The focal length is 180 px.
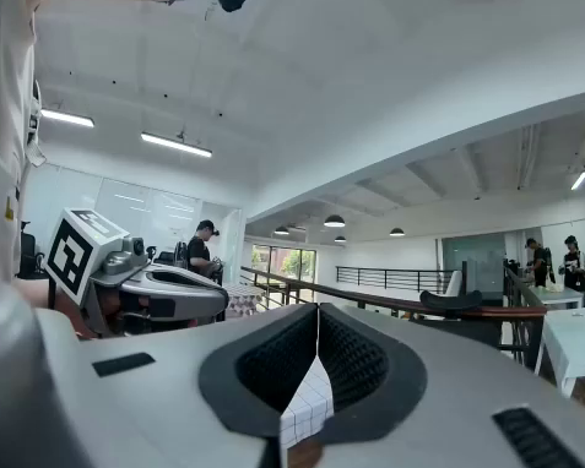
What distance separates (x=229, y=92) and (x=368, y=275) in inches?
313.13

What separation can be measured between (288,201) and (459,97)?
2.485m

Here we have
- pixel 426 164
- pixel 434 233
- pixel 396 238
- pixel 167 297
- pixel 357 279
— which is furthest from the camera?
pixel 357 279

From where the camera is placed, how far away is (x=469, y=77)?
0.719 metres

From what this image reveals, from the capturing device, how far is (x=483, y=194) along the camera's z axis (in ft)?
13.411

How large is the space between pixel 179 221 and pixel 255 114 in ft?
8.843

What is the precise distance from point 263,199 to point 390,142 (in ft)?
9.449

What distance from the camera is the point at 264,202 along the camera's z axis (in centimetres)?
372.7

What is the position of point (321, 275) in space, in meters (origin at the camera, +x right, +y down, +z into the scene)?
(1.329, 1.919, 8.500)

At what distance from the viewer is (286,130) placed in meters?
3.294

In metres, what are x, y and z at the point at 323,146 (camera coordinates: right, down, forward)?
(0.382, -1.144, 2.236)

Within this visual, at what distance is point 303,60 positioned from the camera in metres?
1.883

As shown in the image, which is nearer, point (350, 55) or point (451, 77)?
point (451, 77)

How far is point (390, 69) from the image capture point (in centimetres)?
135.5

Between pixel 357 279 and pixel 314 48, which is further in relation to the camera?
pixel 357 279

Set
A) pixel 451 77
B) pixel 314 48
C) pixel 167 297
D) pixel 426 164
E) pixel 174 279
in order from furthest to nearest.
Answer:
1. pixel 426 164
2. pixel 314 48
3. pixel 451 77
4. pixel 174 279
5. pixel 167 297

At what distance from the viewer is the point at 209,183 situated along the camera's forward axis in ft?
13.113

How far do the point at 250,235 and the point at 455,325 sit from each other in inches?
267.60

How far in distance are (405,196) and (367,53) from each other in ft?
16.992

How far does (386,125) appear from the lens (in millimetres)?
1404

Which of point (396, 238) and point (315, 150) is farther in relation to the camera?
point (396, 238)

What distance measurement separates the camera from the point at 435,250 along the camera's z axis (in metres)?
5.528

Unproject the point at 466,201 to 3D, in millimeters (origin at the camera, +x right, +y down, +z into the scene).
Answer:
(5812, -973, 4585)
